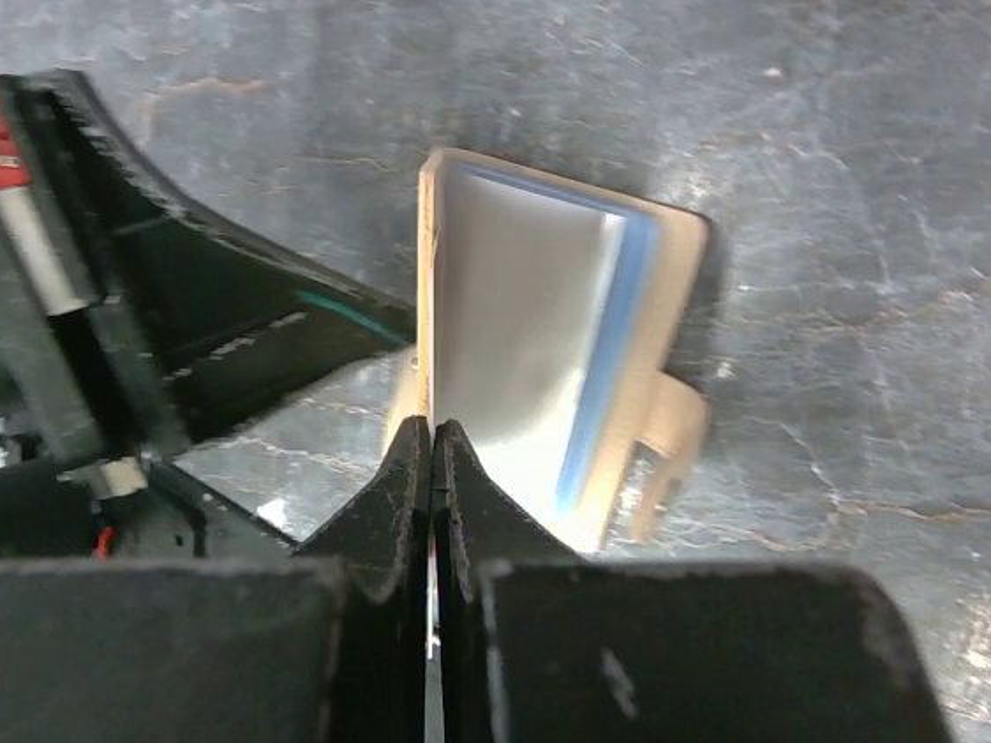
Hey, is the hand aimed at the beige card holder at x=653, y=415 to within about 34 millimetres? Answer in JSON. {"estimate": false}
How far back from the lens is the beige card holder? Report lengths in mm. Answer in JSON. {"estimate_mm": 193}
